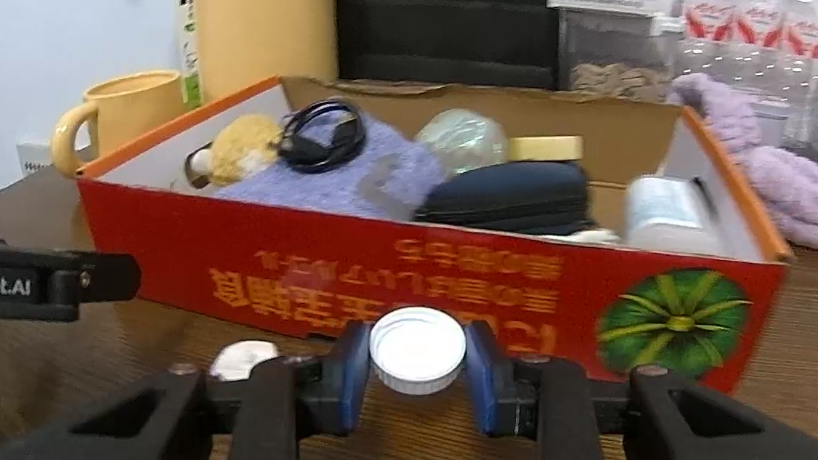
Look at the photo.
The true width of the white bottle cap at (418, 346) is 2.2 centimetres.
The camera is separated from the white bottle cap at (418, 346) by 12.0 centimetres.
The camera is separated from the lilac knitted cloth at (809, 204) by 29.0 centimetres.
